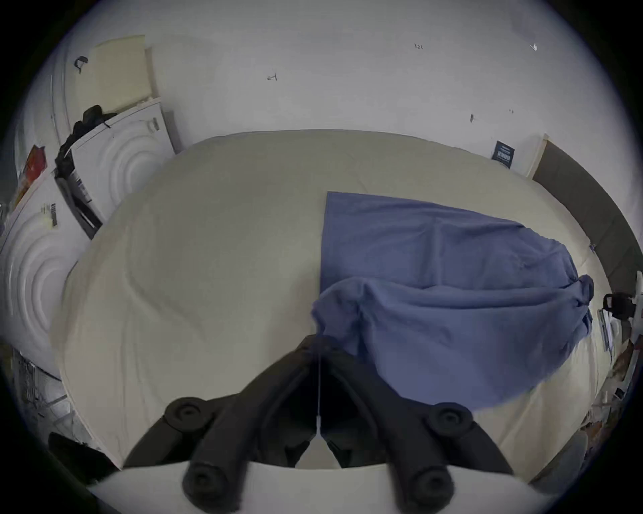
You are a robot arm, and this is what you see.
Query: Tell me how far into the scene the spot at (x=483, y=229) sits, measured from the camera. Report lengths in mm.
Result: 253 mm
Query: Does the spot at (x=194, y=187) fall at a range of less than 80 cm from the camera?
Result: yes
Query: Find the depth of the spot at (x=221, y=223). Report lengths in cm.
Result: 29 cm
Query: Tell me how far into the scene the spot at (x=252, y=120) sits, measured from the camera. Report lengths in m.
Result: 0.73 m
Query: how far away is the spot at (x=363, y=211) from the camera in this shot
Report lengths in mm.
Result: 288 mm
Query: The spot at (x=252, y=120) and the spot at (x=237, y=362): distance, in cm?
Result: 100 cm
